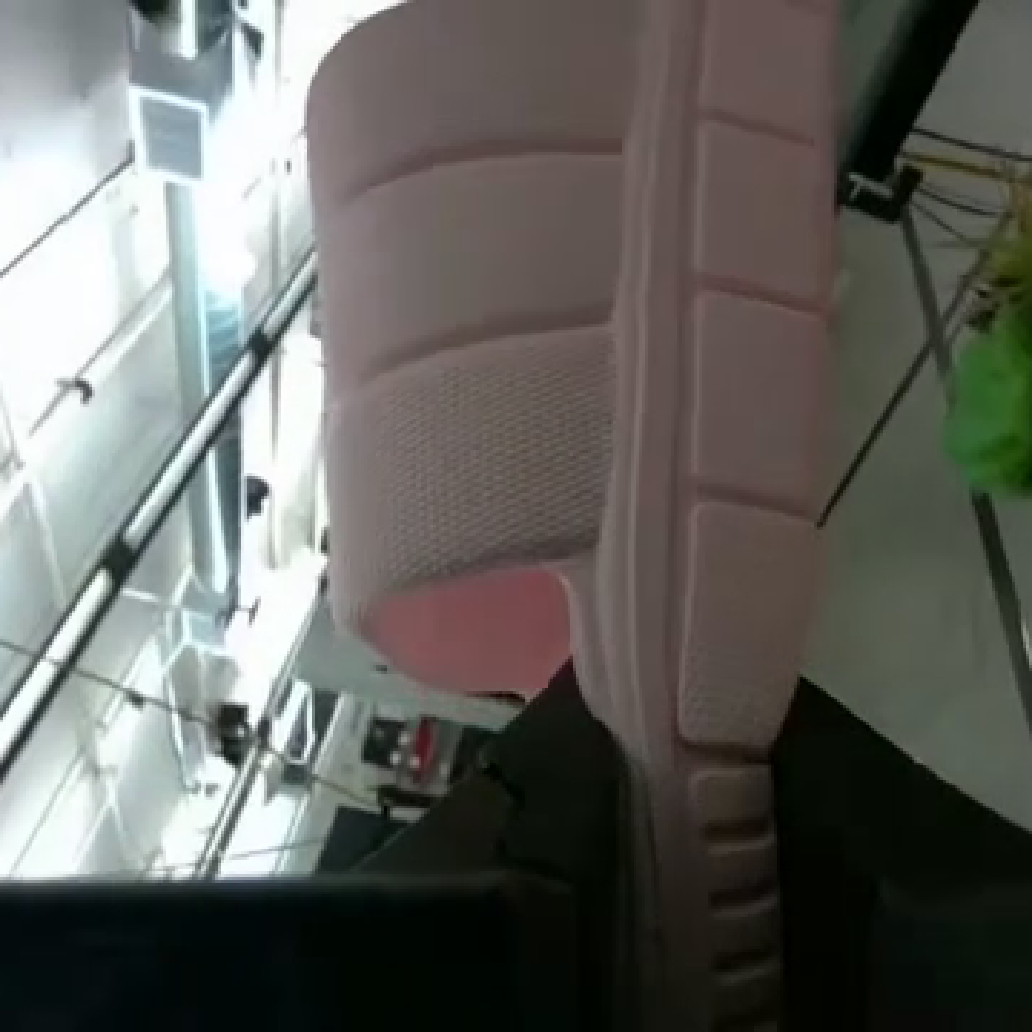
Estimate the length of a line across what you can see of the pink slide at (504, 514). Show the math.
Physical size ≈ 4.9 cm
Edges: (333, 514), (812, 514)
Apparent size = 812 - 333 = 479 px
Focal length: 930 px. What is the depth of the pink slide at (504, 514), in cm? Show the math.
Depth = focal length * physical size / apparent size = 930 * 4.9 / 479 = 9.5 cm
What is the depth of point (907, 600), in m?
2.78
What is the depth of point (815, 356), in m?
0.09
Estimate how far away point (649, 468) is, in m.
0.08
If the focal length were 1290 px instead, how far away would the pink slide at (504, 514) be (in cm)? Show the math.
Depth = focal length * physical size / apparent size = 1290 * 4.9 / 479 = 13.2 cm
